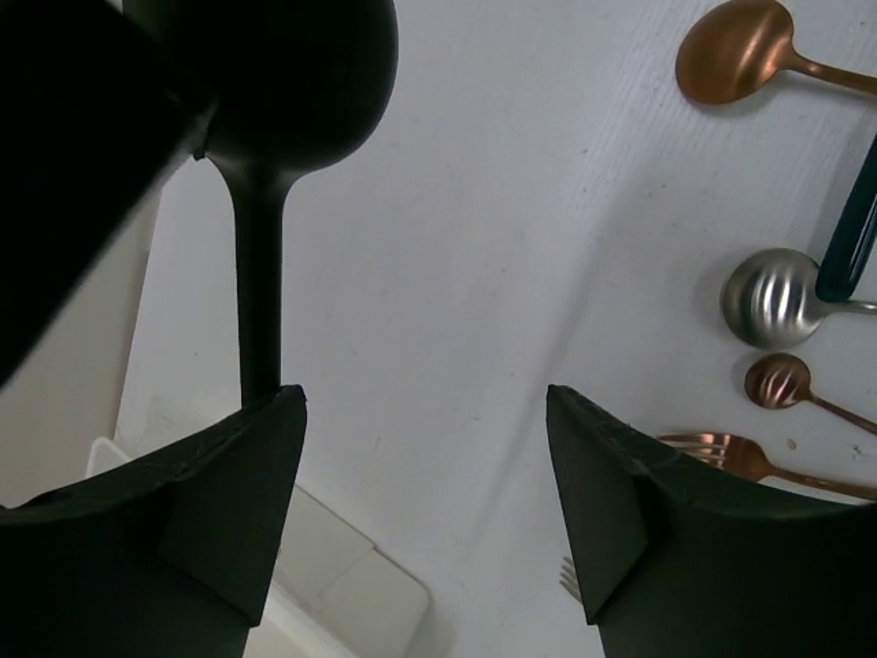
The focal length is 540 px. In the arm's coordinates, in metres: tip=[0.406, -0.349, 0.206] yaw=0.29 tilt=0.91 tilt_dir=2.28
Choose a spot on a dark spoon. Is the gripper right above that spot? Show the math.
Dark spoon: pixel (299, 71)
Spot straight below the gripper: (578, 342)
Offset right in the picture ≈ 0.015 m (as if seen from straight overhead; perspective puts the point's pixel left of the landing spot)
Offset up in the picture ≈ 0.063 m
Picture right, in the arm's axes = (cos(yaw), sin(yaw)) = (cos(0.29), sin(0.29)) = (0.958, 0.286)
Picture up, in the arm's axes = (-sin(yaw), cos(yaw)) = (-0.286, 0.958)
Move = offset right × picture right + offset up × picture up = 0.015 × (0.958, 0.286) + 0.063 × (-0.286, 0.958) = (-0.004, 0.065) m
Target = tip + move = (0.406, -0.349) + (-0.004, 0.065) = (0.402, -0.284) m
Length of the move = √((-0.004)² + 0.065²) = 0.065 m
Lined up (within 0.02 m)? 0.065 ≥ 0.02, so no
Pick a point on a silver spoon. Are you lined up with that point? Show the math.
Silver spoon: pixel (772, 307)
Spot straight below the gripper: (578, 342)
Offset right in the picture ≈ 0.095 m
Offset up in the picture ≈ 0.022 m
Picture right, in the arm's axes = (cos(yaw), sin(yaw)) = (cos(0.29), sin(0.29)) = (0.958, 0.286)
Picture up, in the arm's axes = (-sin(yaw), cos(yaw)) = (-0.286, 0.958)
Move = offset right × picture right + offset up × picture up = 0.095 × (0.958, 0.286) + 0.022 × (-0.286, 0.958) = (0.085, 0.048) m
Target = tip + move = (0.406, -0.349) + (0.085, 0.048) = (0.491, -0.301) m
Length of the move = √(0.085² + 0.048²) = 0.098 m
Lined up (within 0.02 m)? 0.098 ≥ 0.02, so no
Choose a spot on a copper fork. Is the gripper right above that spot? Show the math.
Copper fork: pixel (732, 453)
Spot straight below the gripper: (578, 342)
Offset right in the picture ≈ 0.082 m
Offset up in the picture ≈ -0.055 m
Picture right, in the arm's axes = (cos(yaw), sin(yaw)) = (cos(0.29), sin(0.29)) = (0.958, 0.286)
Picture up, in the arm's axes = (-sin(yaw), cos(yaw)) = (-0.286, 0.958)
Move = offset right × picture right + offset up × picture up = 0.082 × (0.958, 0.286) + (-0.055) × (-0.286, 0.958) = (0.094, -0.029) m
Target = tip + move = (0.406, -0.349) + (0.094, -0.029) = (0.500, -0.378) m
Length of the move = √(0.094² + (-0.029)²) = 0.098 m
Lined up (within 0.02 m)? 0.098 ≥ 0.02, so no
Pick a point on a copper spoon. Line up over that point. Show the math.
Copper spoon: pixel (737, 47)
Spot straight below the gripper: (578, 342)
Offset right in the picture ≈ 0.077 m
Offset up in the picture ≈ 0.143 m
Picture right, in the arm's axes = (cos(yaw), sin(yaw)) = (cos(0.29), sin(0.29)) = (0.958, 0.286)
Picture up, in the arm's axes = (-sin(yaw), cos(yaw)) = (-0.286, 0.958)
Move = offset right × picture right + offset up × picture up = 0.077 × (0.958, 0.286) + 0.143 × (-0.286, 0.958) = (0.033, 0.159) m
Target = tip + move = (0.406, -0.349) + (0.033, 0.159) = (0.439, -0.190) m
Length of the move = √(0.033² + 0.159²) = 0.162 m
Already lined up (within 0.02 m)? 0.162 ≥ 0.02, so no
